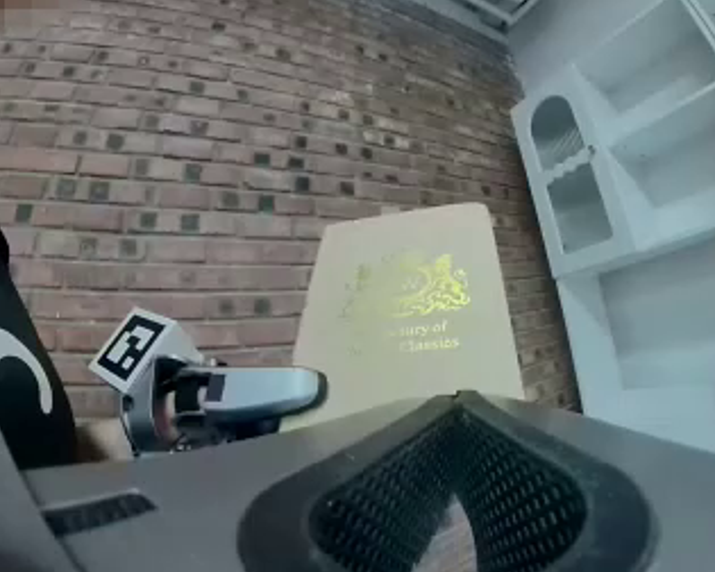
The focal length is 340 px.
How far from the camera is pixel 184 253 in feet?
2.34

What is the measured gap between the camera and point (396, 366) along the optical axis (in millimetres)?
225

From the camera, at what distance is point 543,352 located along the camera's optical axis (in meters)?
1.02

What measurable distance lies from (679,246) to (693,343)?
326mm

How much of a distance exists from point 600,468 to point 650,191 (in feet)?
3.86

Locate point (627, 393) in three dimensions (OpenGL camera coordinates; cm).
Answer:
(86.7, -40.8, -92.0)

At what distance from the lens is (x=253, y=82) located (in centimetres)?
83.5

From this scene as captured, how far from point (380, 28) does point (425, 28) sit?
0.25 meters

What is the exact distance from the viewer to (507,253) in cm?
105.1

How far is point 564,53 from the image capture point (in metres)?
1.11

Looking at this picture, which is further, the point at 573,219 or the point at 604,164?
the point at 573,219

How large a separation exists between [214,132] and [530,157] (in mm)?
947

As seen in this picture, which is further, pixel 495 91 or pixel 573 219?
pixel 495 91

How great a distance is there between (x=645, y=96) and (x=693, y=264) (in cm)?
59.7

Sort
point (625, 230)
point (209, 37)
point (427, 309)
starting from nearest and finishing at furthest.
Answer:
point (427, 309)
point (625, 230)
point (209, 37)

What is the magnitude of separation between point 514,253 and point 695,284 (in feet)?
1.98

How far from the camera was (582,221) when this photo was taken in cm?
86.9

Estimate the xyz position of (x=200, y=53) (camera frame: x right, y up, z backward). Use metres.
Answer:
(-0.454, 0.585, -0.793)

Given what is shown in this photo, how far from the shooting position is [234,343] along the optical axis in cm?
71.9

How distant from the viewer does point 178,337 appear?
0.871 ft

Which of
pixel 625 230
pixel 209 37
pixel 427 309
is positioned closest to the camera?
pixel 427 309

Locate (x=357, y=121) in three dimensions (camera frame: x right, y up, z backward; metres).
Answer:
(-0.017, 0.471, -0.935)

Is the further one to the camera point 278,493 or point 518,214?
point 518,214
